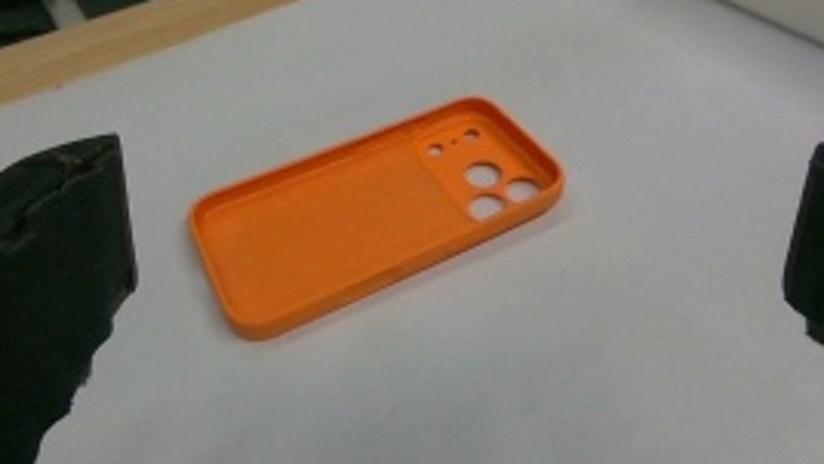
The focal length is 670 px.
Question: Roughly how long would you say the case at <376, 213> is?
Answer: 0.153 m.

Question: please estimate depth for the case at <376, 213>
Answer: Its depth is about 0.286 m.

